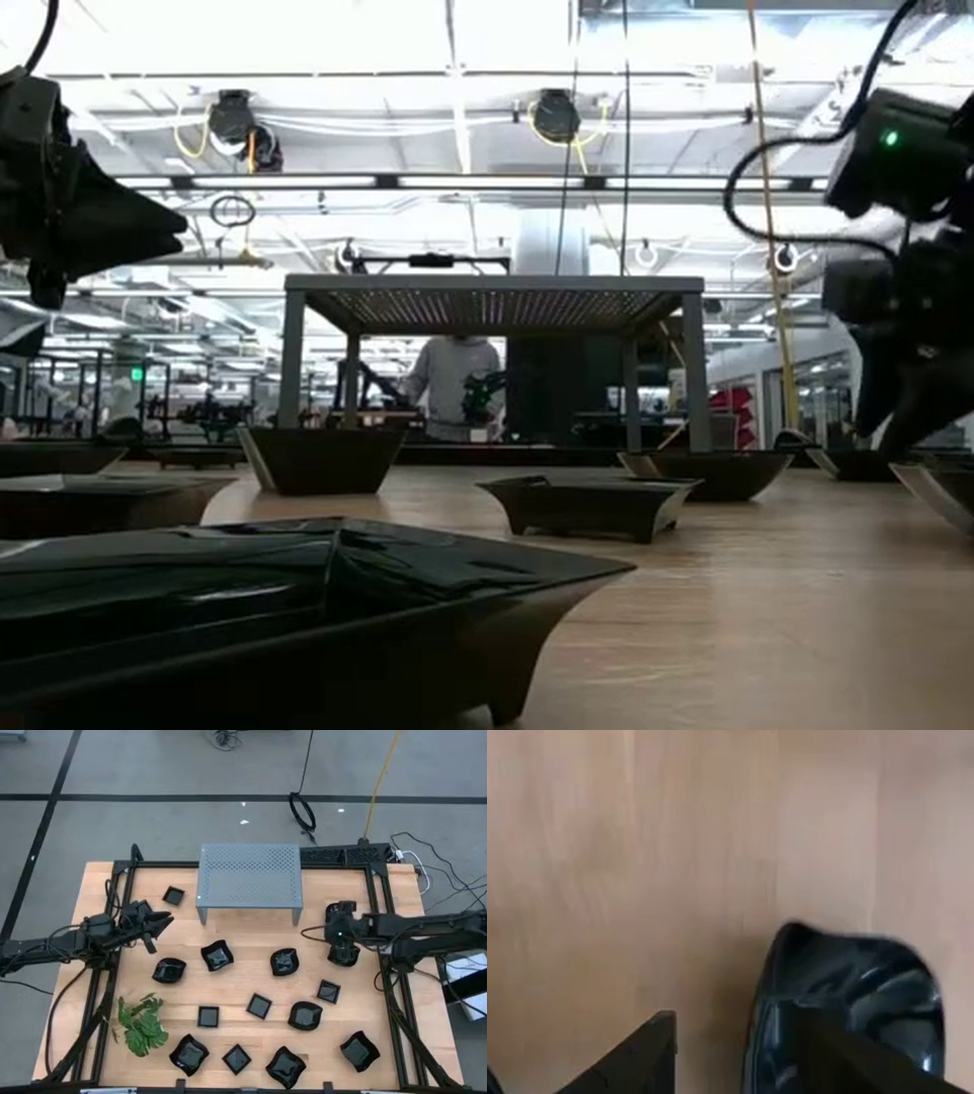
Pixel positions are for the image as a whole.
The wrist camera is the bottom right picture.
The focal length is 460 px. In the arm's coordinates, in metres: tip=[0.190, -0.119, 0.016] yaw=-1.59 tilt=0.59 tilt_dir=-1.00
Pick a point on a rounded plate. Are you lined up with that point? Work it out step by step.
Rounded plate: pixel (872, 997)
Spot straight below the gripper: (667, 1006)
Gap right in the picture ≈ 0.057 m
Gap up in the picture ≈ 0.002 m
Picture right, in the arm's axes = (cos(yaw), sin(yaw)) = (cos(-1.59), sin(-1.59)) = (-0.019, -1.000)
Picture up, in the arm's axes = (-sin(yaw), cos(yaw)) = (1.000, -0.019)
Move = gap right × picture right + gap up × picture up = 0.057 × (-0.019, -1.000) + 0.002 × (1.000, -0.019) = (0.001, -0.057) m
Goal = tip + move = (0.190, -0.119) + (0.001, -0.057) = (0.191, -0.176) m
Distance to move = √(0.001² + (-0.057)²) = 0.057 m
Lined up (within 0.02 m)? 0.057 ≥ 0.02, so no
